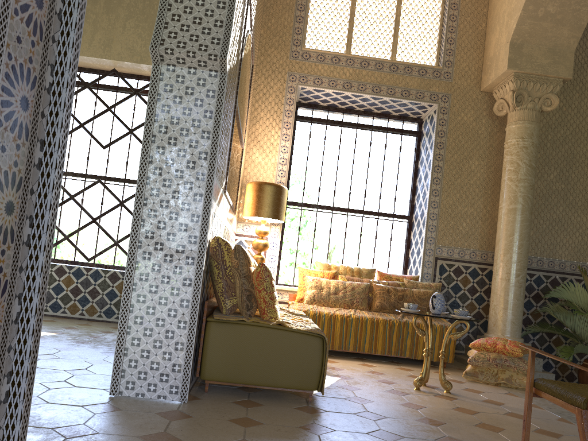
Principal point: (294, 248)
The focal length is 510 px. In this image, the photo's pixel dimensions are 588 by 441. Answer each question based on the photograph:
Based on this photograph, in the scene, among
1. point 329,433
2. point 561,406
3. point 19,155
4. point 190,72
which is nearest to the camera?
point 19,155

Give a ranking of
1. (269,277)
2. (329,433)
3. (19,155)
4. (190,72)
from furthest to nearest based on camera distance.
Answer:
(269,277), (190,72), (329,433), (19,155)

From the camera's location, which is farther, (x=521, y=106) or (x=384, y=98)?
(x=384, y=98)

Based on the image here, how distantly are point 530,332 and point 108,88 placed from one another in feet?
31.0

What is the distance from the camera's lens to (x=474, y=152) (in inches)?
398

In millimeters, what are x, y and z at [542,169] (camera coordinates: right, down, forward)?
(4987, -1599, 10186)

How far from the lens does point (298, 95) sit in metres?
10.5

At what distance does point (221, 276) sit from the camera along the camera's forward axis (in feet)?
17.5

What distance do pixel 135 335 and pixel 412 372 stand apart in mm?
4621

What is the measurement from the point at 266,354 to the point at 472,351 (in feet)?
14.7

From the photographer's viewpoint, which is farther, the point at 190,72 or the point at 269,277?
the point at 269,277

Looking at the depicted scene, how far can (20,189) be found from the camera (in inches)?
45.8

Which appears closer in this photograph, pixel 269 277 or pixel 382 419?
pixel 382 419

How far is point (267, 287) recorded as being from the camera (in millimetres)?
5259

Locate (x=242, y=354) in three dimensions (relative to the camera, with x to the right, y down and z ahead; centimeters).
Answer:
(-52, 105, 506)

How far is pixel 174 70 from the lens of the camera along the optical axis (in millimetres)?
4777

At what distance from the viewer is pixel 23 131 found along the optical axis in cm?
115

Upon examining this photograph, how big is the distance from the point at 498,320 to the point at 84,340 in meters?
6.94

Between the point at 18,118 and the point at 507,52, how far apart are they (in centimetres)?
972

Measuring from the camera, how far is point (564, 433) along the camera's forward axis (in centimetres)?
513

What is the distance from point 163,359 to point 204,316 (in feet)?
2.02

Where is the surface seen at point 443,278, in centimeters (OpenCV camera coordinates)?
(293, 57, 995)

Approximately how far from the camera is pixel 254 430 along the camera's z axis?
4.08 m
